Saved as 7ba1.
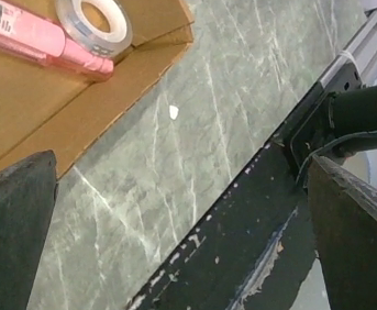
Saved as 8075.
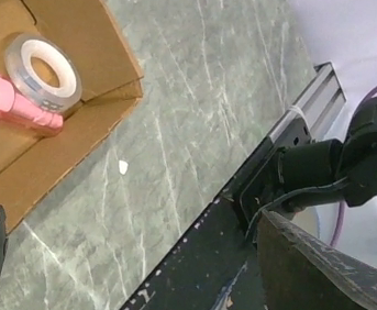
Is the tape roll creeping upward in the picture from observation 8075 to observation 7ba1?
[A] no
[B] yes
[B]
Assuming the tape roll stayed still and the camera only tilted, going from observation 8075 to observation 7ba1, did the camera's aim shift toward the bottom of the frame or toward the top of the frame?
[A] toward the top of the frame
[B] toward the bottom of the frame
[B]
